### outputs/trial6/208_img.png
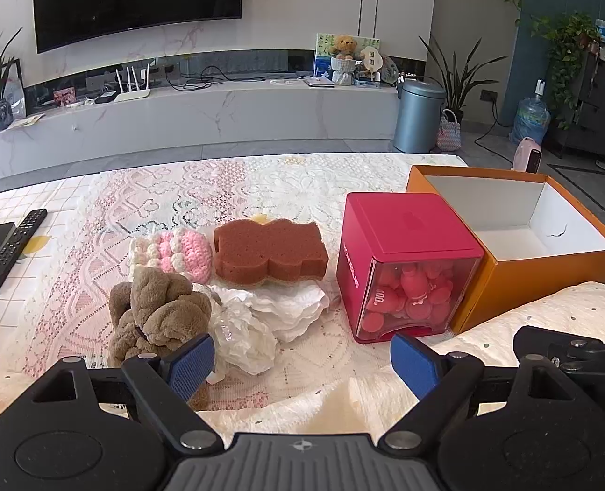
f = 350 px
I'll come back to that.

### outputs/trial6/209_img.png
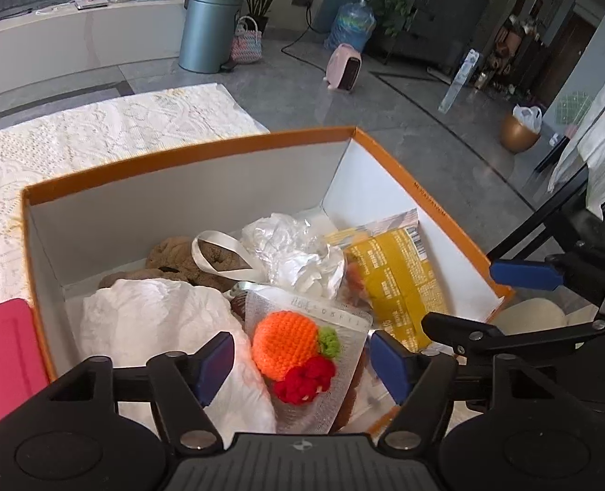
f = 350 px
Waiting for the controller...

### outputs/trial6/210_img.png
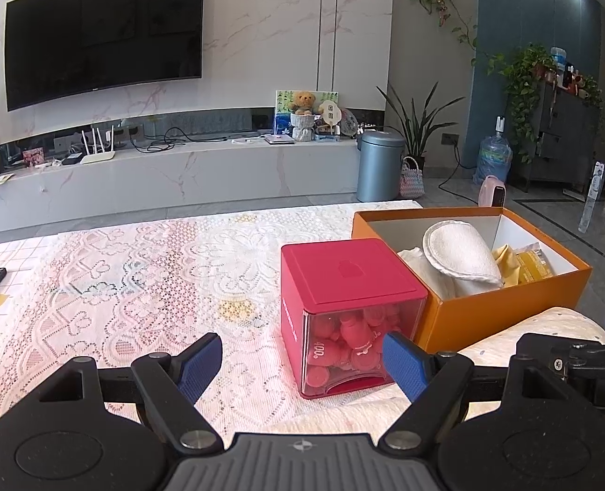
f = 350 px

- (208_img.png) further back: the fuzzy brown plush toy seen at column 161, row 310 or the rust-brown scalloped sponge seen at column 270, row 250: the rust-brown scalloped sponge
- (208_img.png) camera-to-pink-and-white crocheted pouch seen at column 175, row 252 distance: 33.7 cm
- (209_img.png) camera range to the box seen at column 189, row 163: 22.1 cm
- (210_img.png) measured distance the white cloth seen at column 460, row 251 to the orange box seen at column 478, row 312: 8.4 cm
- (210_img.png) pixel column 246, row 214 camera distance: 70.2 cm
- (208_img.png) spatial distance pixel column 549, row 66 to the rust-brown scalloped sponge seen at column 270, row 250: 281.9 cm
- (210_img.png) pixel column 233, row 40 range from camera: 165.2 cm
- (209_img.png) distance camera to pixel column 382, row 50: 220.9 cm
